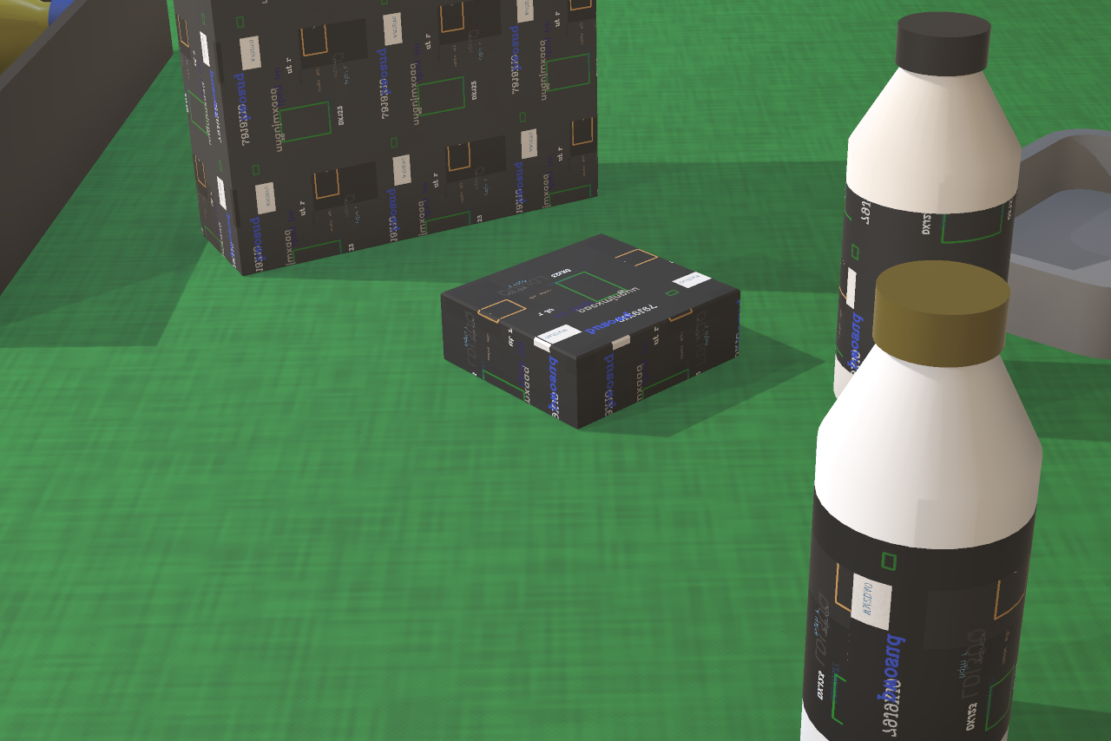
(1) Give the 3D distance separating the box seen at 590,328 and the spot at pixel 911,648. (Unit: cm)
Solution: 23.4
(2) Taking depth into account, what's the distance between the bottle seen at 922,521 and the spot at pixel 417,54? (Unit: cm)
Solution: 40.5
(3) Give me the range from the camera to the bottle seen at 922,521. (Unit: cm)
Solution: 39.1
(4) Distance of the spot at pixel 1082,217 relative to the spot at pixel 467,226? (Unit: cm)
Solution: 27.3
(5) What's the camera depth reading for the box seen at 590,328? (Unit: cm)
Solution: 61.6
